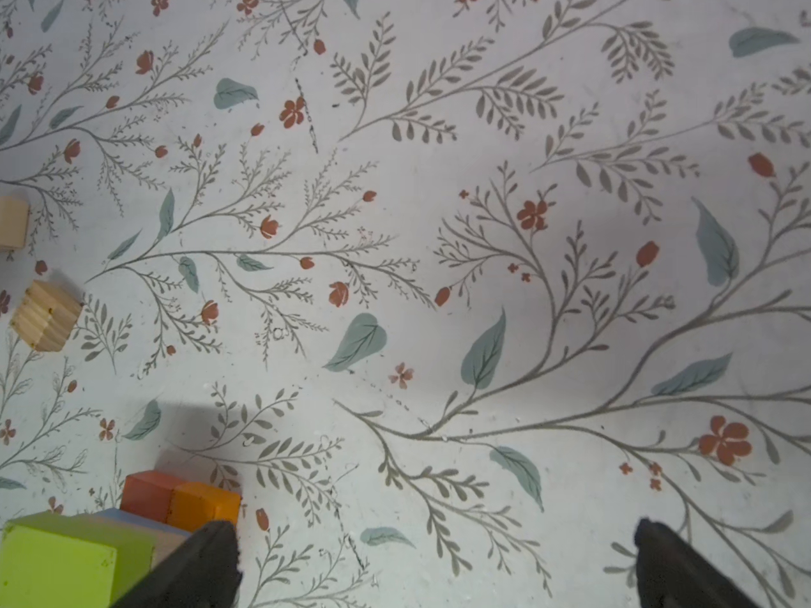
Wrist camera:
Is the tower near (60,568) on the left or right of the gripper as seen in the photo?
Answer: left
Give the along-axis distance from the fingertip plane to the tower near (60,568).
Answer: 38 millimeters
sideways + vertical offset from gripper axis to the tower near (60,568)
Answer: left 136 millimeters, down 63 millimeters
